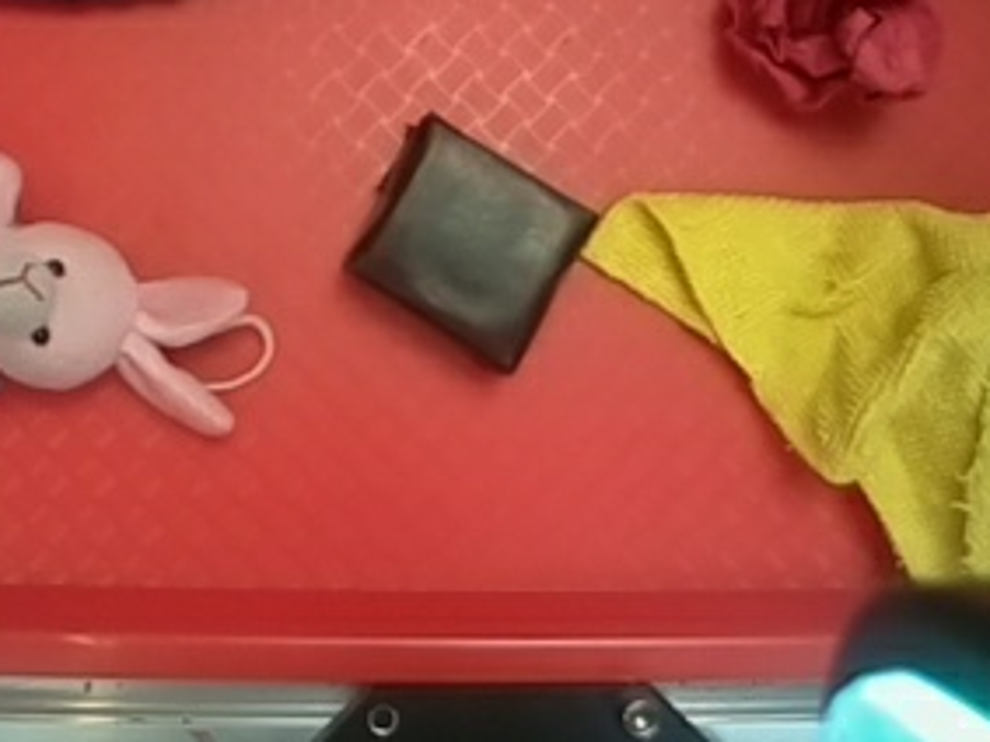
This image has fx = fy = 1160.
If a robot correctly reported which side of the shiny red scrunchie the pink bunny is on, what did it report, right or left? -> Left.
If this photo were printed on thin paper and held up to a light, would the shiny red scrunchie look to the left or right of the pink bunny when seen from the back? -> Left.
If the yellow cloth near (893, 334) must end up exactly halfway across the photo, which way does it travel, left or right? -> Left.
